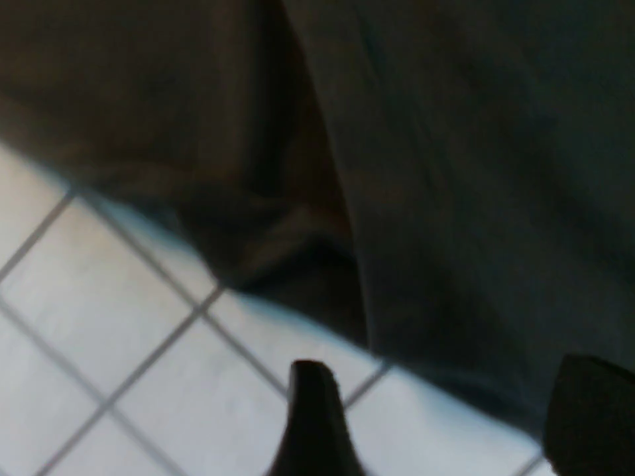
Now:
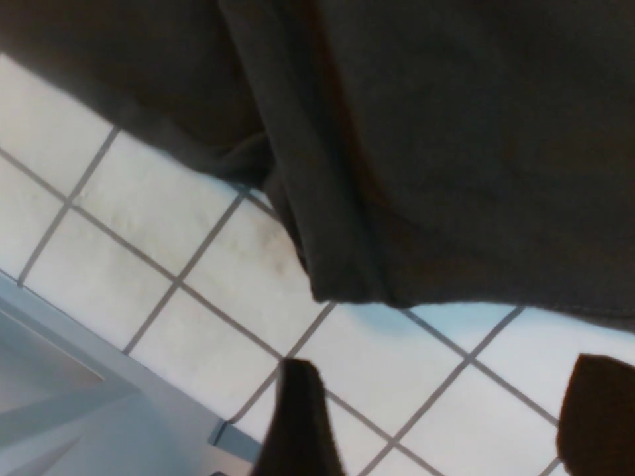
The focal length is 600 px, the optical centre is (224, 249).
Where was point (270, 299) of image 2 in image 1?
[215, 441]
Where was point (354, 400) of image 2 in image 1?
out of view
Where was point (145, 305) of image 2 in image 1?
[64, 425]
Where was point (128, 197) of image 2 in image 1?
[61, 298]
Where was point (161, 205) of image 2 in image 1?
[99, 314]
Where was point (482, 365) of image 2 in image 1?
out of view
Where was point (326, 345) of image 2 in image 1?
out of view
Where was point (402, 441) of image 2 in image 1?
out of view
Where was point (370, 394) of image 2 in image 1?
out of view
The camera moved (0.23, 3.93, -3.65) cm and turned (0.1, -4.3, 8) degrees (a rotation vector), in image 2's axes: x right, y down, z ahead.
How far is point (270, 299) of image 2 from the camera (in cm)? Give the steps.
Match in image 1: (215, 441)
Lens distortion: small
Corrected for the turn = (215, 441) rotated by (-0.1, 4.3, -8) degrees = (287, 439)
Parallax in y = 439 - 299 = 140 px
Pixels from centre = 439 - 249 = 190 px
Depth = (focal length * move down - pixels from centre * move ahead) / parallax = (600 * 3.93 - 190 * (-3.65)) / 140 = (2358 - (-693.5)) / 140 = 3051.5 / 140 = 21.8 cm
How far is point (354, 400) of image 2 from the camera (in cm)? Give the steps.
Match in image 1: out of view, so can't triangulate
Depth ≈ 22.4 cm
